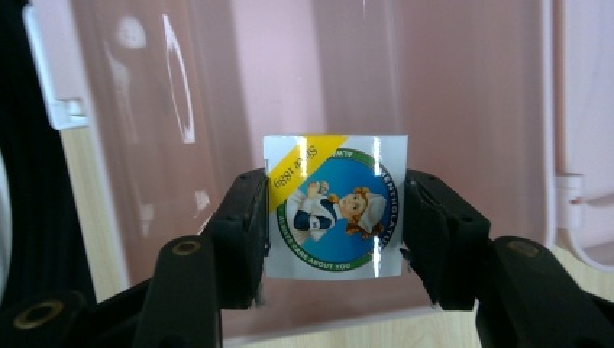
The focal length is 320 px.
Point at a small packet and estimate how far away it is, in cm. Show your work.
Location: (335, 174)
Opposite edges: (335, 135), (335, 279)
Span in pixels = 279 - 135 = 144 px
True span ≈ 4.7 cm
Depth = focal length * true span / span in pixels = 320 * 4.7 / 144 = 10.4 cm
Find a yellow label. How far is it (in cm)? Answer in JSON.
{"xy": [310, 154], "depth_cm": 9.8}
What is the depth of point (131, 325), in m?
0.063
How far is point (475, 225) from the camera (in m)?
0.070
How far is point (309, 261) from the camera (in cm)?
10.4
